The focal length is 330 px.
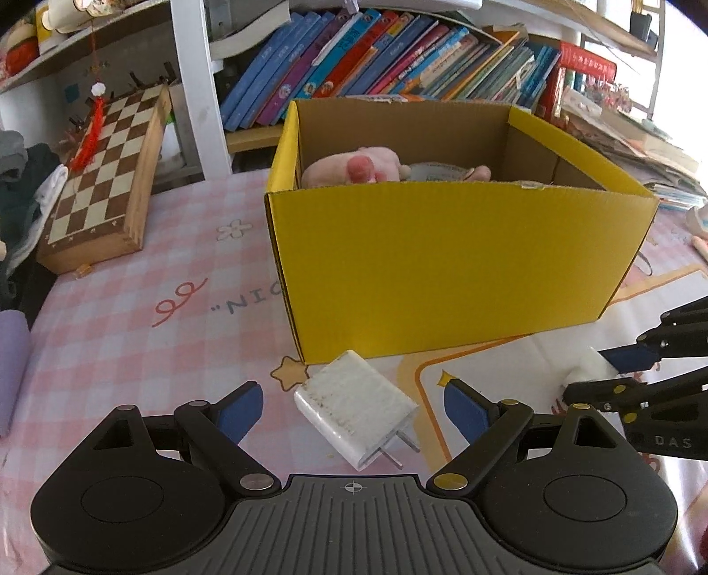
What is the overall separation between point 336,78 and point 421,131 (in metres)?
0.24

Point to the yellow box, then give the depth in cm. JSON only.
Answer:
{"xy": [443, 266], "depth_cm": 15.8}

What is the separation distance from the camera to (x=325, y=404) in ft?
0.53

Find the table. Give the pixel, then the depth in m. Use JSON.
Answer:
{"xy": [133, 310], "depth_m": 0.244}

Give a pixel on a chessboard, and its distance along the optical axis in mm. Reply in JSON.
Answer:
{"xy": [106, 177], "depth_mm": 284}

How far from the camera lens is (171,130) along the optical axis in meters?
0.41

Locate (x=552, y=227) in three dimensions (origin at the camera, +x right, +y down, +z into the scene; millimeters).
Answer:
(102, -40, 147)

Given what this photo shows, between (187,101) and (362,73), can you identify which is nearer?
(187,101)

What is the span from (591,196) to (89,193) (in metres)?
0.46

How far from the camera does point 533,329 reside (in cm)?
21.4

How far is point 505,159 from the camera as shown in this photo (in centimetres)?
32.2

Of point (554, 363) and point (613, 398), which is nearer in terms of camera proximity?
point (613, 398)

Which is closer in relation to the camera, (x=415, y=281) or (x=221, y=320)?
(x=415, y=281)

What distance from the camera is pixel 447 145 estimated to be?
1.031ft

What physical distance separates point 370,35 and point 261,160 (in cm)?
27.1

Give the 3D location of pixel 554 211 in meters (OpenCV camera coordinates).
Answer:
(0.099, -0.047, 0.139)

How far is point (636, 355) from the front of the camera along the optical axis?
14.9 centimetres

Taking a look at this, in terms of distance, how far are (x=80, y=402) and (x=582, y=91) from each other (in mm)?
974

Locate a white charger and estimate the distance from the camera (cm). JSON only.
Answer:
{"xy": [354, 409], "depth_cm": 15.8}

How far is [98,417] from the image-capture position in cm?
17.2

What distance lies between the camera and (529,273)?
16.9 centimetres
